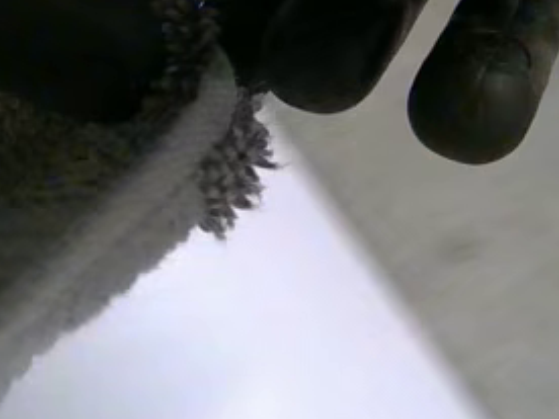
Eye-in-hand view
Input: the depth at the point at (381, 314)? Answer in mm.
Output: 658 mm
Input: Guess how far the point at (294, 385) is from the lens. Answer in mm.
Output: 508 mm
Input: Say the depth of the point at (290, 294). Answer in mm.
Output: 574 mm
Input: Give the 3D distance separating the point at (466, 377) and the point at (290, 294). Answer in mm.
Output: 196 mm
